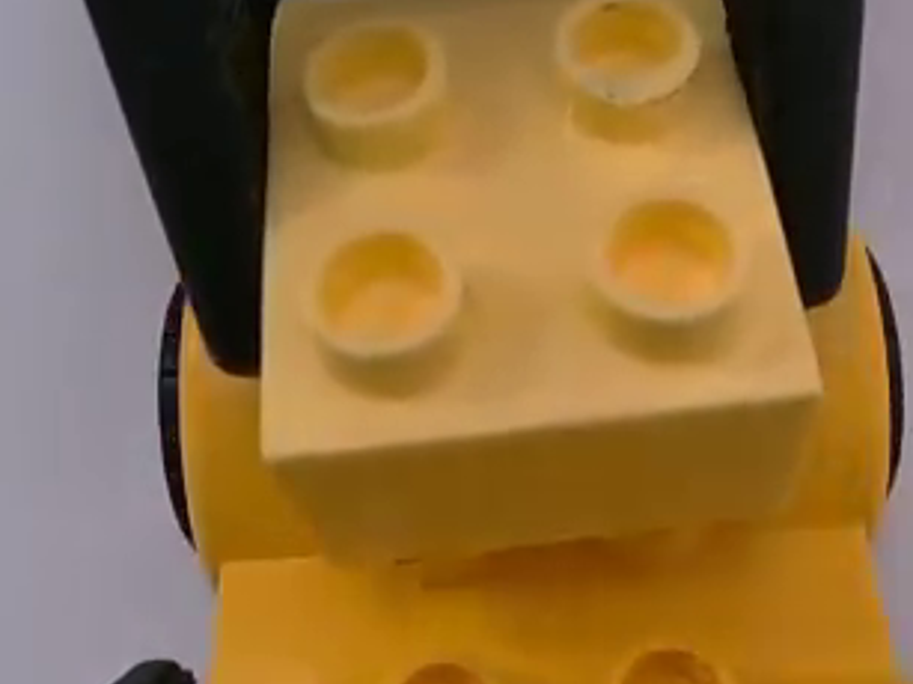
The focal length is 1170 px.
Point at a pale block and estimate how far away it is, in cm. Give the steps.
Position in the image: (530, 239)
Edges: (267, 287), (781, 229)
Apparent size = sqrt((781 - 267)^2 + (287 - 229)^2) = 517 px
True size ≈ 3.2 cm
Distance from the camera = focal length * true size / apparent size = 1170 * 3.2 / 517 = 7.2 cm
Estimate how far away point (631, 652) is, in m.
0.083
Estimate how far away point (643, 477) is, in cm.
7.3
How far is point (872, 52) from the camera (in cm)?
15.7
